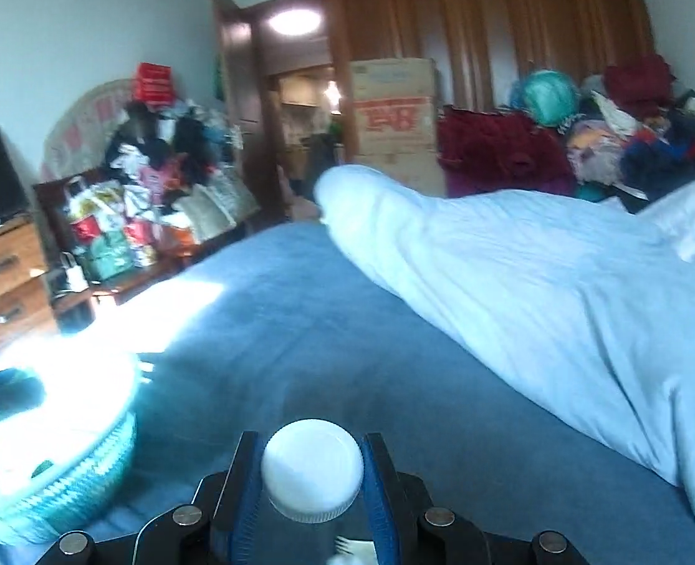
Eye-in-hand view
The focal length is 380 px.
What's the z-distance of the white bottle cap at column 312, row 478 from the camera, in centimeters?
9.7 cm or so.
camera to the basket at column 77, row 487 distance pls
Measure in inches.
Depth: 9.3 in.
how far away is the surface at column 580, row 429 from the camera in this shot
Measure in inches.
I'd say 15.8 in.
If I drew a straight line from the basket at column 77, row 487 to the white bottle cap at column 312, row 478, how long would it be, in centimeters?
Approximately 29.3 cm.
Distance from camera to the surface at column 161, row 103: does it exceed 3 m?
no
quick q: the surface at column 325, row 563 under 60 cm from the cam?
yes
